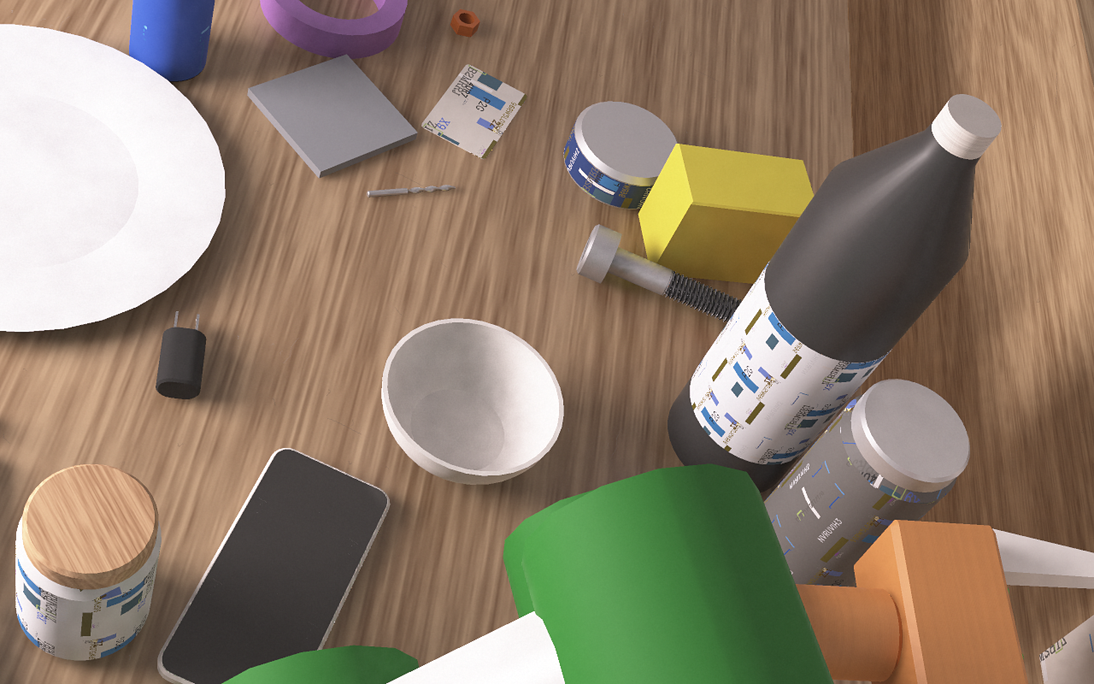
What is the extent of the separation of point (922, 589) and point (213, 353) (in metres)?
0.44

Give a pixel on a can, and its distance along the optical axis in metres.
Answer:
(618, 152), 1.002 metres

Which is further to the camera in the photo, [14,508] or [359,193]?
[359,193]

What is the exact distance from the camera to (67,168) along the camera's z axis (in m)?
0.88

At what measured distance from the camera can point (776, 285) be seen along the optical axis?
77.8cm

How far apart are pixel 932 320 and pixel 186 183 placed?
0.70m

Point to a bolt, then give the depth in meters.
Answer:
[649, 274], 0.951 meters

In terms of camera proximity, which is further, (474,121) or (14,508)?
(474,121)

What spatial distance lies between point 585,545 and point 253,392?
414 millimetres

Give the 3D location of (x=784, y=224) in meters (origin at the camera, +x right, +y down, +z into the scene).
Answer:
(0.167, -0.083, 0.959)

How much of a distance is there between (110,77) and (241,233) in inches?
5.83

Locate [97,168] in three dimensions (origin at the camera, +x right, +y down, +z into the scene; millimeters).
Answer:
(-293, -114, 888)

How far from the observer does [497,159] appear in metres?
1.01

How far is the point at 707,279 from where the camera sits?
1.00 metres

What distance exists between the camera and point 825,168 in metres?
1.12

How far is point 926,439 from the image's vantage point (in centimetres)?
77.2

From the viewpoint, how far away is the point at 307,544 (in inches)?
30.37

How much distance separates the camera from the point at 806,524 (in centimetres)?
82.0

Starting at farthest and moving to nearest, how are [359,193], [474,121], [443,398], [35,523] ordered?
[474,121]
[359,193]
[443,398]
[35,523]
